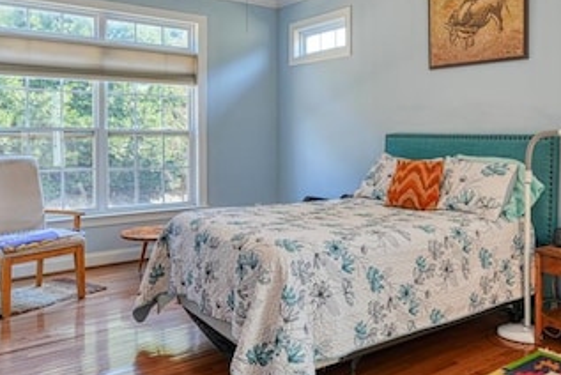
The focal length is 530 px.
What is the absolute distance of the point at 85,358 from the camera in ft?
10.5

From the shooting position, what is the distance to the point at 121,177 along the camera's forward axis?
17.4 feet

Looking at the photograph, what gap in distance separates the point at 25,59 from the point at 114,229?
1.68m

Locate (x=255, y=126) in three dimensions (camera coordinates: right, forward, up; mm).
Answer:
(-250, 5956, 699)

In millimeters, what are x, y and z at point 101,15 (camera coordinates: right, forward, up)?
(-1621, 5028, 1613)

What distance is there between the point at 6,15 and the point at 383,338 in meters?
4.11

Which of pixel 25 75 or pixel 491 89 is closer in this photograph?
pixel 491 89

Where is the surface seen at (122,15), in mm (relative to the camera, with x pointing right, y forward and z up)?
(-1459, 5112, 1648)

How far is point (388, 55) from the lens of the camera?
4.51 metres

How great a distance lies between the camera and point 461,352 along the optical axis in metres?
3.00

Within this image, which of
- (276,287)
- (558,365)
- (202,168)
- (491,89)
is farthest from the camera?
(202,168)

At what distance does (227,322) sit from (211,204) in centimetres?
308

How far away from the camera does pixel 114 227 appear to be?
526 cm

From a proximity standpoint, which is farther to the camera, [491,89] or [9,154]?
[9,154]

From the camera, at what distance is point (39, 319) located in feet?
12.6

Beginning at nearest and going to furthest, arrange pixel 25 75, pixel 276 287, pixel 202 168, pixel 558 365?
pixel 276 287
pixel 558 365
pixel 25 75
pixel 202 168

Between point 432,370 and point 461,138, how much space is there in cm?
175

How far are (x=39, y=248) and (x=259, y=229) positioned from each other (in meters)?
1.98

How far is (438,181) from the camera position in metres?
3.47

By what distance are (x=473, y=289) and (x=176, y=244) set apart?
1757 mm

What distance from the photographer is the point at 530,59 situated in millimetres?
3326

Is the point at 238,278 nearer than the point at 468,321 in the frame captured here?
Yes

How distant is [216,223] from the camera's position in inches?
117
